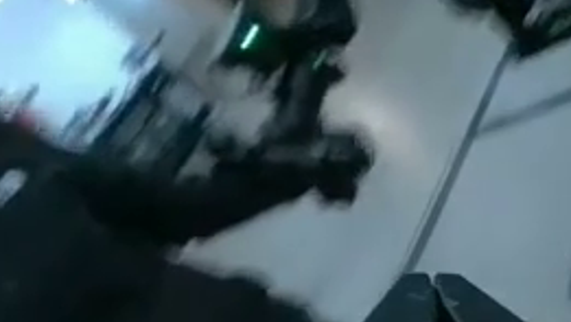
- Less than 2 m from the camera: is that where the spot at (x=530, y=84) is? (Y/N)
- N.
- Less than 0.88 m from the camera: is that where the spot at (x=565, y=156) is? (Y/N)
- N.
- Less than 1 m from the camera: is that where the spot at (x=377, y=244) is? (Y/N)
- N.
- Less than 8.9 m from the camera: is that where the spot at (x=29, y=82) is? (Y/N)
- Y.
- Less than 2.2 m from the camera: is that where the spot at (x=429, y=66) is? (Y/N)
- N.
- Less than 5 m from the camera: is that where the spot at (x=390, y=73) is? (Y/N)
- Y.
